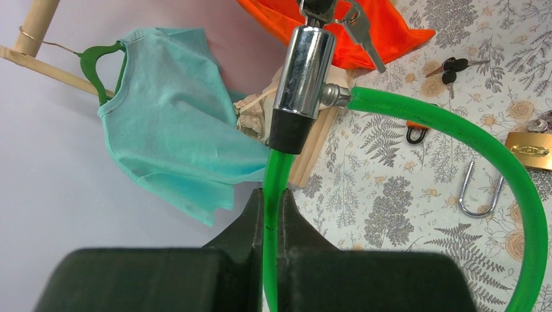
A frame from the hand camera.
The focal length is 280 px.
* **the surface at [455, 260] distance to camera:** 0.389 metres
* **the surface at [197, 224] or the surface at [373, 119] nearer camera:** the surface at [373, 119]
* **the surface at [148, 97] depth from viewpoint:** 0.529 metres
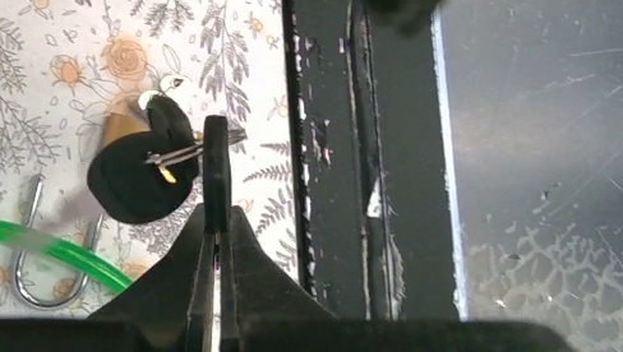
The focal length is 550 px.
* **the surface at [35, 218] distance to camera:** 0.316 metres
* **the surface at [49, 7] or the surface at [317, 256] nearer camera:** the surface at [49, 7]
* **the surface at [342, 50] depth from viewpoint:** 0.418 metres
